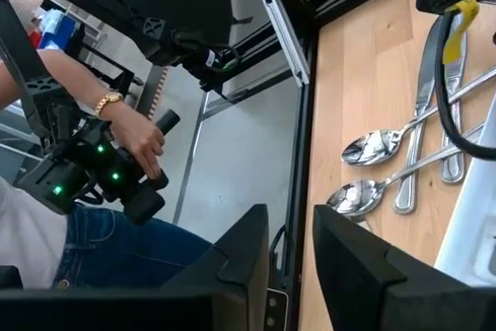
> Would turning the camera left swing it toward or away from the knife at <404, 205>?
Away from
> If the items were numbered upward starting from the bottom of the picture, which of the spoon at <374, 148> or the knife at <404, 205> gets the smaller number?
The knife
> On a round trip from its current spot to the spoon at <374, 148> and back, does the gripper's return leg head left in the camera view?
Yes
